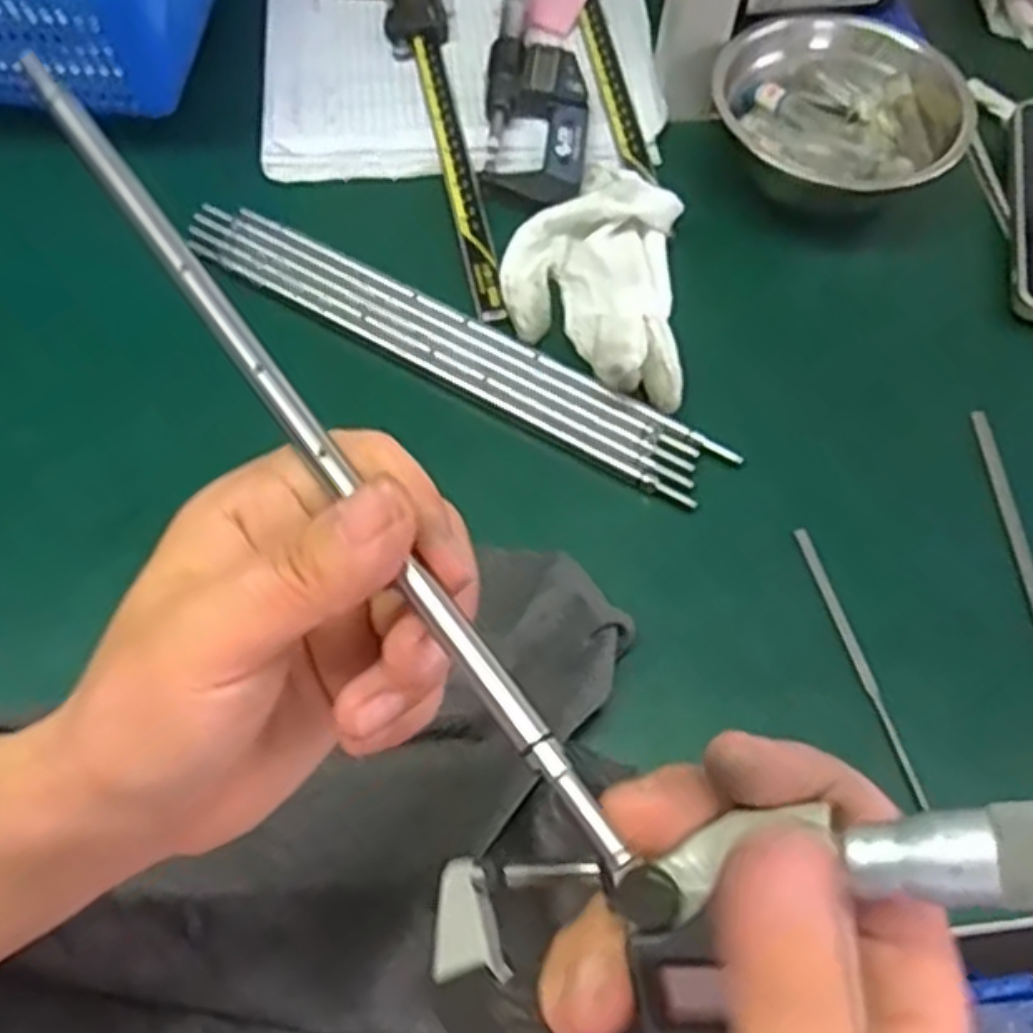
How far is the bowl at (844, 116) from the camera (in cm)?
51.2
